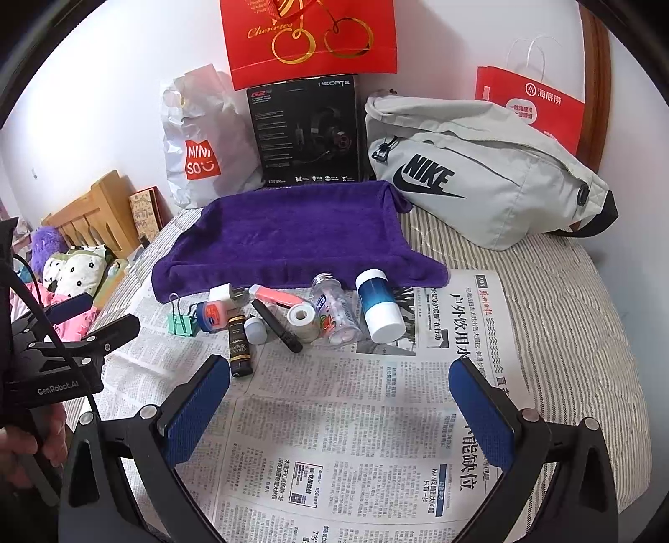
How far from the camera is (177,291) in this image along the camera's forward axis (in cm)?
32.1

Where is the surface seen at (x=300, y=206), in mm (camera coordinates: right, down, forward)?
(-72, -141, 446)

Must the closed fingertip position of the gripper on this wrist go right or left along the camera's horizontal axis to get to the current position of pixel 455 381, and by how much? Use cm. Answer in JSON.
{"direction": "right", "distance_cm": 5.0}

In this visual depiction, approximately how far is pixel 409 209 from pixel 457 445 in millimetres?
370

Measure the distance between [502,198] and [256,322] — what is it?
33.7 cm

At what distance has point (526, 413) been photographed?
6.1cm

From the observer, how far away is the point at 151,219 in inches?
28.08

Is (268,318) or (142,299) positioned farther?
(142,299)

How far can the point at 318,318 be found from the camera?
0.26 meters

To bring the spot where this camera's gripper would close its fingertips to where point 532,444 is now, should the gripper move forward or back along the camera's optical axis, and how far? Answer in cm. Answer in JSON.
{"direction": "back", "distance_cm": 8.1}

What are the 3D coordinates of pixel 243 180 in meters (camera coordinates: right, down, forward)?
(-0.208, -0.225, 0.494)

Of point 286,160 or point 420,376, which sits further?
point 286,160

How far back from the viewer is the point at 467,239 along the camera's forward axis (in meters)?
0.36

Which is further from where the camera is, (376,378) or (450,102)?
(450,102)

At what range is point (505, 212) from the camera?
0.918ft

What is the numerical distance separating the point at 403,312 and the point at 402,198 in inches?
9.39

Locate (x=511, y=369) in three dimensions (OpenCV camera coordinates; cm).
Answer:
(17.5, 8.7, 21.0)

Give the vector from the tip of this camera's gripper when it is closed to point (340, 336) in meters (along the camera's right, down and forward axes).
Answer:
(-0.001, 0.014, 0.117)

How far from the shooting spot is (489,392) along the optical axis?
0.08m

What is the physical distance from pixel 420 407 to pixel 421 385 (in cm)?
2.3

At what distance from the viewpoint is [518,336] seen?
9.33 inches

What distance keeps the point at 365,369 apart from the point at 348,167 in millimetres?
395

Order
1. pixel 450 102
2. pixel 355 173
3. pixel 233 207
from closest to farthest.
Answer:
pixel 450 102, pixel 233 207, pixel 355 173

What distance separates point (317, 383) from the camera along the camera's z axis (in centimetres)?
23.1

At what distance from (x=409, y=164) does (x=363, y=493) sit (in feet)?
1.43

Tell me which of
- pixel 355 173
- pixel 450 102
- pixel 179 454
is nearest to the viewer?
pixel 179 454

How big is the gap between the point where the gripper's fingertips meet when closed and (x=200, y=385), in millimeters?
72
